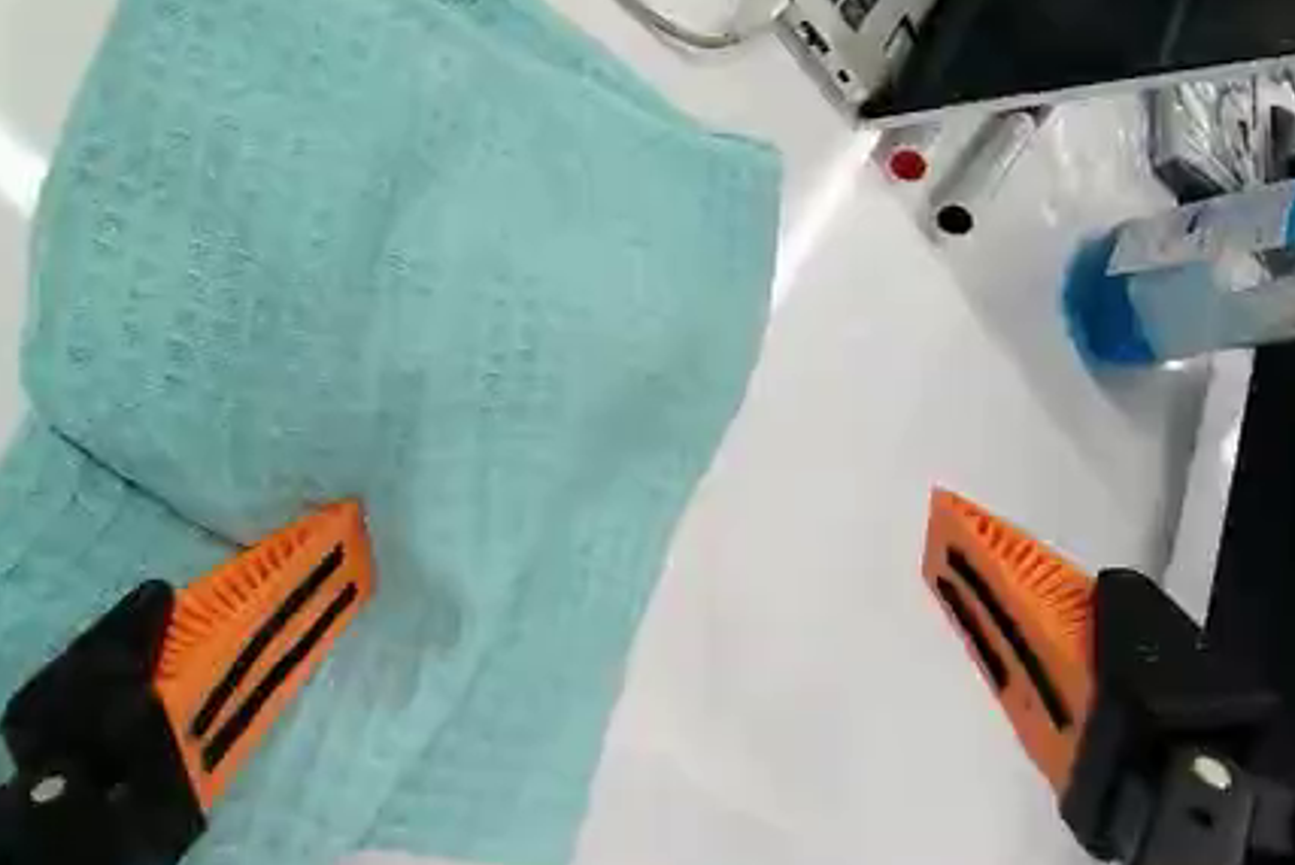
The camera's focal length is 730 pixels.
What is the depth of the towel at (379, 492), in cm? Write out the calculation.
Physical size ~ 15.6 cm
Opposite edges: (23, 344), (645, 603)
Size in the image = sqrt((645 - 23)**2 + (603 - 344)**2) = 674 px
Depth = focal length * physical size / size in the image = 730 * 15.6 / 674 = 16.9 cm
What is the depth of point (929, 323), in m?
0.323
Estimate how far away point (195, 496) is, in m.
0.147
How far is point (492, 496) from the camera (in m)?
0.173
